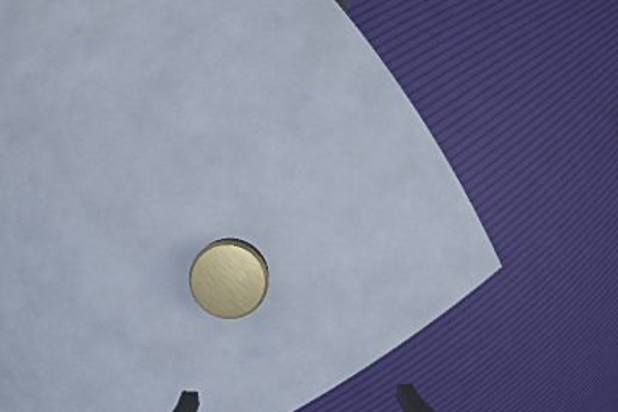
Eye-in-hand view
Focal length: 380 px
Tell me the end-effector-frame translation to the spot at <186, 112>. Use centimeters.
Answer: That's 10.6cm left, 16.5cm up and 29.0cm forward.
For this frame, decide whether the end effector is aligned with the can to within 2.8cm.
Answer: no
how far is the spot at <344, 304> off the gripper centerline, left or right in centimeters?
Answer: Approximately 7.4cm right.
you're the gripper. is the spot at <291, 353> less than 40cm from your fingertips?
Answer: yes
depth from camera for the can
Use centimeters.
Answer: Depth: 39.2cm.
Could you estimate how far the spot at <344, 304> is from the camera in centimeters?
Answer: 43.2cm or so.
